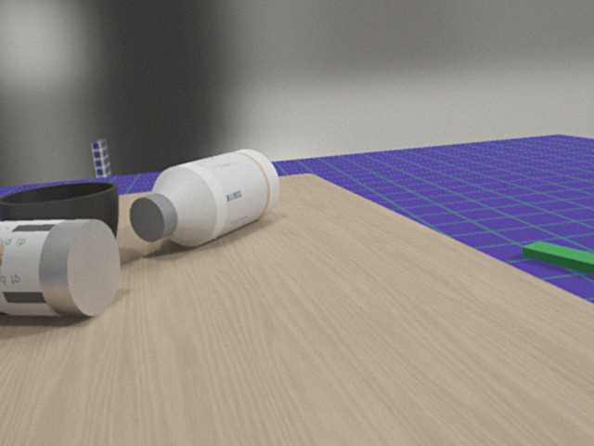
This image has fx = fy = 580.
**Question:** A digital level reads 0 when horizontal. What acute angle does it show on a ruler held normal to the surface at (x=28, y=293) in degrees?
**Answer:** approximately 11 deg

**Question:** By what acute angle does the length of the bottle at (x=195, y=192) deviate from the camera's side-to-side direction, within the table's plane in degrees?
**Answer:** approximately 61 deg

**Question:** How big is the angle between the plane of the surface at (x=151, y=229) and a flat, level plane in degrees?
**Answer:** approximately 90 deg

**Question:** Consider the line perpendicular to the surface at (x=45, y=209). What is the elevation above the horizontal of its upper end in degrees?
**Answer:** approximately 3 deg

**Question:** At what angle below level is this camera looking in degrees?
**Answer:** approximately 14 deg

